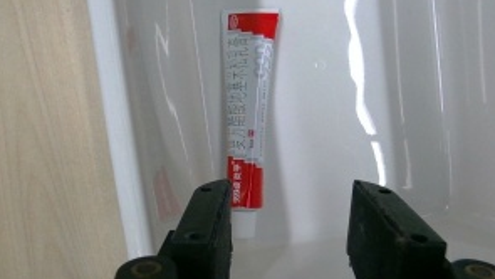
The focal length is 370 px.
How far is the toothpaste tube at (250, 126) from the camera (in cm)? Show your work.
Actual size ≈ 11.9 cm
Opposite edges: (250, 10), (250, 209)
Apparent size = 209 - 10 = 199 px
Distance = focal length · actual size / apparent size = 370 · 11.9 / 199 = 22.1 cm
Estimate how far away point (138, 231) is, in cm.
23.2
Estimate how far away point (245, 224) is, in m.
0.228
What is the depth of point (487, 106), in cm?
23.4
